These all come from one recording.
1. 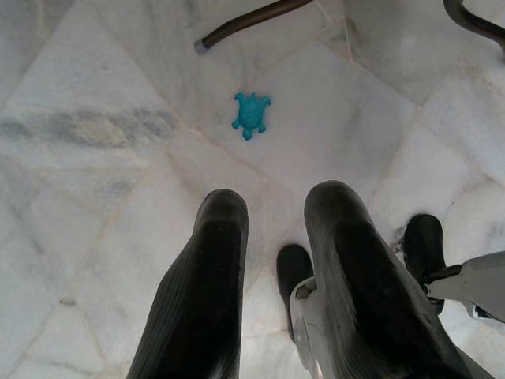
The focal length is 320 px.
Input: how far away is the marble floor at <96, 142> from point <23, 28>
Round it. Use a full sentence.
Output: Point <23, 28> and the marble floor at <96, 142> sit about 11 in from each other.
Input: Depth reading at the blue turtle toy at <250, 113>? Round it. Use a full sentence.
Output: The z-distance from the camera to the blue turtle toy at <250, 113> is 24 in.
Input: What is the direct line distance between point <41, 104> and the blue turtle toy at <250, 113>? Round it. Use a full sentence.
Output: distance from point <41, 104> to the blue turtle toy at <250, 113> is roughly 17 in
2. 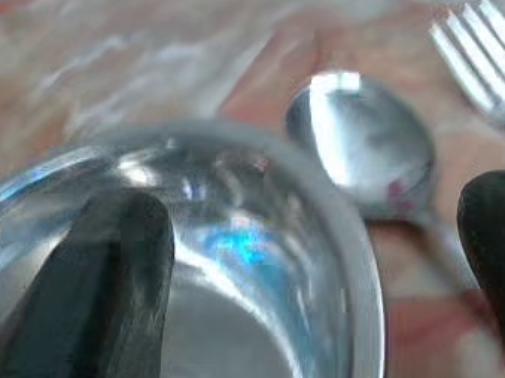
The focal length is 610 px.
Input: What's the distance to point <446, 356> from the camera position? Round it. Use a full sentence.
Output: The image puts point <446, 356> at a depth of 5 in.
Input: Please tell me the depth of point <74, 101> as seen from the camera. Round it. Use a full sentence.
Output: The image puts point <74, 101> at a depth of 12 in.
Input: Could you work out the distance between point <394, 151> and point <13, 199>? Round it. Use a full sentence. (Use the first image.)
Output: Measured in 3D, the distance from point <394, 151> to point <13, 199> is 31 in.
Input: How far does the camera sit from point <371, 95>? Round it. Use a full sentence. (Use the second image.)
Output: The depth at point <371, 95> is 6 in.
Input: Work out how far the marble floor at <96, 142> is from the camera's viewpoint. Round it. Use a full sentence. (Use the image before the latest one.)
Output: The z-distance from the camera to the marble floor at <96, 142> is 25 in.
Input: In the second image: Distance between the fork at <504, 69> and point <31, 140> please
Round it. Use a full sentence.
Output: Measured point to point, the fork at <504, 69> and point <31, 140> are 8 in apart.
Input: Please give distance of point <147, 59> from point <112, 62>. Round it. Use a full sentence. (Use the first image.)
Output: Taking depth into account, point <147, 59> and point <112, 62> are 3 in apart.
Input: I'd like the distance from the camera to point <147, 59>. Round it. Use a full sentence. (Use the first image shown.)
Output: The distance between the lens and point <147, 59> is 25 in.
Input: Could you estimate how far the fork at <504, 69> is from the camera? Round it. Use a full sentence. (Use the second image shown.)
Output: From the lens, the fork at <504, 69> is about 7 in away.
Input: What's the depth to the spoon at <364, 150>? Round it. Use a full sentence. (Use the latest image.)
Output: The estimated depth of the spoon at <364, 150> from the camera is 6 in.
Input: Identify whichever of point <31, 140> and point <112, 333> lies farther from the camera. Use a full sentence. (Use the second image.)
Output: Of point <31, 140> and point <112, 333>, the camera is farther from point <31, 140>.
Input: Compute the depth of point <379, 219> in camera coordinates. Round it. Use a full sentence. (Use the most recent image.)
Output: The distance from the camera to point <379, 219> is 6 in.
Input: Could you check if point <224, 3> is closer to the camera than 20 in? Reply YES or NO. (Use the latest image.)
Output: YES
